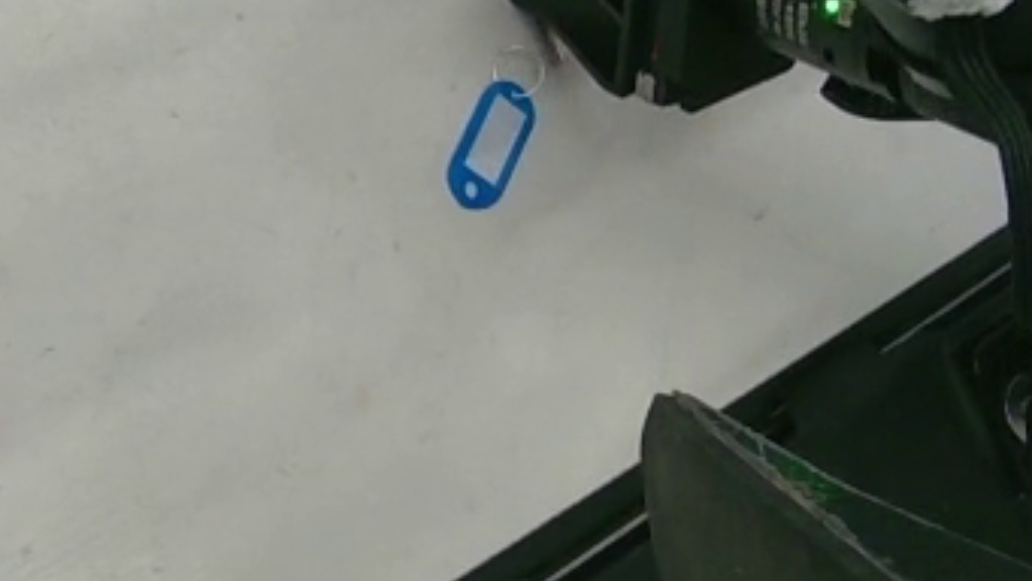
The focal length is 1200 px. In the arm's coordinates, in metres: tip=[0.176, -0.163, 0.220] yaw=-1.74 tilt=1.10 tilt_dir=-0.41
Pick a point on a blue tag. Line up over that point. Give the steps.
Blue tag: at (491, 143)
Where the gripper would land: (24, 440)
Offset right in the image ≈ 0.152 m
Offset up in the image ≈ 0.103 m
Image right, in the arm's axes = (cos(yaw), sin(yaw)) = (cos(-1.74), sin(-1.74)) = (-0.168, -0.986)
Image up, in the arm's axes = (-sin(yaw), cos(yaw)) = (0.986, -0.168)
Move = offset right · image right + offset up · image up = 0.152 · (-0.168, -0.986) + 0.103 · (0.986, -0.168) = (0.076, -0.167) m
Target = tip + move = (0.176, -0.163) + (0.076, -0.167) = (0.252, -0.330) m
Length of the move = √(0.076² + (-0.167)²) = 0.183 m
Lined up already (within 0.02 m)? 0.183 ≥ 0.02, so no
